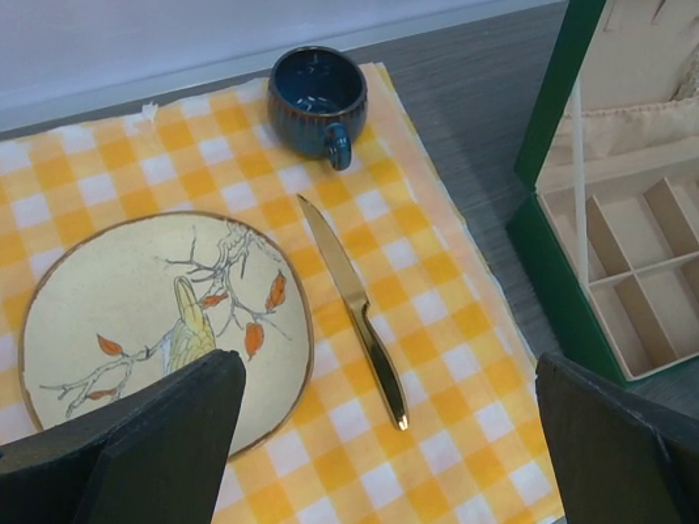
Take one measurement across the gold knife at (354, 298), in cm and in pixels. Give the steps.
Actual size ≈ 19.7 cm
Opposite edges: (315, 207), (408, 425)
Size in pixels = √((408 − 315)² + (425 − 207)²) = 237 px
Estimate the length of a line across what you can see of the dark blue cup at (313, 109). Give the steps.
Actual size ≈ 9.0 cm
Opposite edges: (299, 150), (334, 51)
Size in pixels = √((334 − 299)² + (150 − 51)²) = 105 px
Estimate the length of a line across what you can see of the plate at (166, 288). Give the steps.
Actual size ≈ 19.4 cm
Opposite edges: (28, 307), (311, 346)
Size in pixels = √((311 − 28)² + (346 − 307)²) = 286 px
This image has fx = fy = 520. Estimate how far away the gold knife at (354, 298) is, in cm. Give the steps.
Distance from the camera = focal length × actual size ÷ size in pixels = 520 × 19.7 ÷ 237 = 43.2 cm
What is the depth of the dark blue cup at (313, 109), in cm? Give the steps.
Distance from the camera = focal length × actual size ÷ size in pixels = 520 × 9.0 ÷ 105 = 44.6 cm
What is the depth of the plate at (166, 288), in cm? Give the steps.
Distance from the camera = focal length × actual size ÷ size in pixels = 520 × 19.4 ÷ 286 = 35.3 cm
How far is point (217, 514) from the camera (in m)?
0.343
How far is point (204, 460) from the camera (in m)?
0.121
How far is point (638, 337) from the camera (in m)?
0.449
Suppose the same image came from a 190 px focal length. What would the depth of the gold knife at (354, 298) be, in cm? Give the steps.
Distance from the camera = focal length × actual size ÷ size in pixels = 190 × 19.7 ÷ 237 = 15.8 cm
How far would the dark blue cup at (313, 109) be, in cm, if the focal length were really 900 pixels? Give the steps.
Distance from the camera = focal length × actual size ÷ size in pixels = 900 × 9.0 ÷ 105 = 77.1 cm
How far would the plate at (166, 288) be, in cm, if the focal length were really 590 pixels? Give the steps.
Distance from the camera = focal length × actual size ÷ size in pixels = 590 × 19.4 ÷ 286 = 40.0 cm
